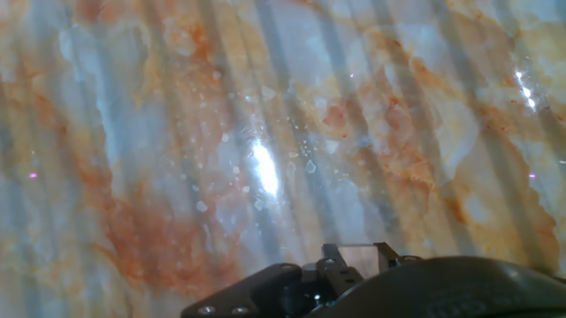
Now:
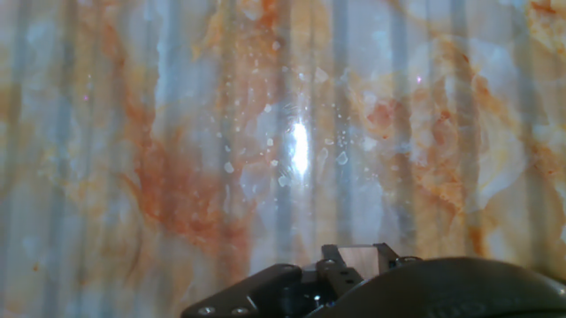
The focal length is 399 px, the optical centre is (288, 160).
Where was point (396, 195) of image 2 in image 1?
[371, 188]
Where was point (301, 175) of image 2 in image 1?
[274, 194]
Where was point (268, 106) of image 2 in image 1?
[225, 135]
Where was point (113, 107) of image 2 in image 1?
[66, 177]
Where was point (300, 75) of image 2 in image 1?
[247, 98]
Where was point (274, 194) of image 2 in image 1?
[254, 220]
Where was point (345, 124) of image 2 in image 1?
[304, 133]
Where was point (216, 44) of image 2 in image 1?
[156, 88]
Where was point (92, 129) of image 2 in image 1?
[49, 206]
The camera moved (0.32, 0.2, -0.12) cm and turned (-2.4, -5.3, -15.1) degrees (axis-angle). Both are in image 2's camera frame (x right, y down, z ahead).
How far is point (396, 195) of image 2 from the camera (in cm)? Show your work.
In image 1: (371, 188)
Lens distortion: small
With the camera's turn undone = (371, 188) rotated by (2.4, 5.3, 15.1) degrees = (401, 198)
Shift in x = 401 - 396 = 5 px, too small to triangulate
Depth: about 29.6 cm
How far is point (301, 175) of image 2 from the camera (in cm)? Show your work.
In image 1: (274, 194)
Lens distortion: small
With the camera's turn undone = (274, 194) rotated by (2.4, 5.3, 15.1) degrees = (304, 177)
Shift in x = 304 - 301 = 3 px, too small to triangulate
Depth: about 30.5 cm
